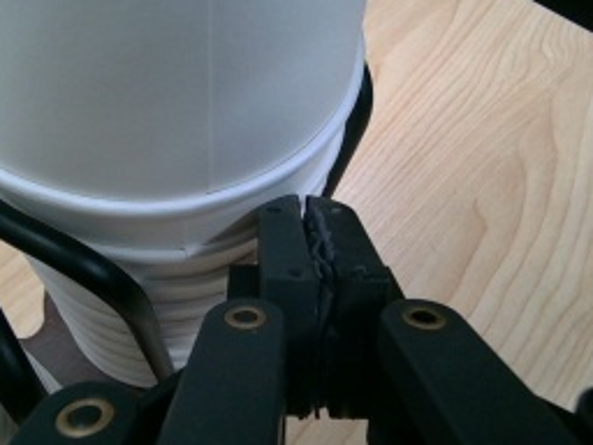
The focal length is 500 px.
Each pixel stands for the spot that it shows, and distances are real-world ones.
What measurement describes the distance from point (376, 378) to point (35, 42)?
2.76 inches

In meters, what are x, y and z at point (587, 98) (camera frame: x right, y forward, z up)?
(0.187, 0.343, 0.080)

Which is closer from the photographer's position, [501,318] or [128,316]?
[128,316]

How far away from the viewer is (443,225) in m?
0.269

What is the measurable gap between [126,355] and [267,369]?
113 millimetres

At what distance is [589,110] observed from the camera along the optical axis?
1.106 feet

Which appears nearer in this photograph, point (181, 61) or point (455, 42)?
point (181, 61)

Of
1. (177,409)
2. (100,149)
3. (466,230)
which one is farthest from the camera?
(466,230)

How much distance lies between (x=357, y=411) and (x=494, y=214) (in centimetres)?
22.1

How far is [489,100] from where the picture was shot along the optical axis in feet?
1.072

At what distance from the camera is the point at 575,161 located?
1.019 ft

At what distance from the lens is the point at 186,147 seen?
0.084 m

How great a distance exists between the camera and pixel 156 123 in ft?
0.258

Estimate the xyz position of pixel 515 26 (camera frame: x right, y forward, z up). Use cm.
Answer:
(15.5, 37.4, 13.9)

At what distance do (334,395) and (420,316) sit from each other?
0.020 metres

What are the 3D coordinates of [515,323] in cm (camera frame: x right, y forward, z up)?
(10.3, 24.6, -4.8)

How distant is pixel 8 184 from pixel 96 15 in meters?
0.040

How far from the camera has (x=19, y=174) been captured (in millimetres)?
86

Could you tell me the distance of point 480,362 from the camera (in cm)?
6.3

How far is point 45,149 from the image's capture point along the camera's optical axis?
80 millimetres

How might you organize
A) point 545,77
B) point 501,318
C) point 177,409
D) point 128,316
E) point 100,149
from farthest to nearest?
point 545,77
point 501,318
point 128,316
point 100,149
point 177,409

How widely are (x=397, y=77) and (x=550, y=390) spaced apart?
0.645 ft

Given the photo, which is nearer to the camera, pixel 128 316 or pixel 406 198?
pixel 128 316
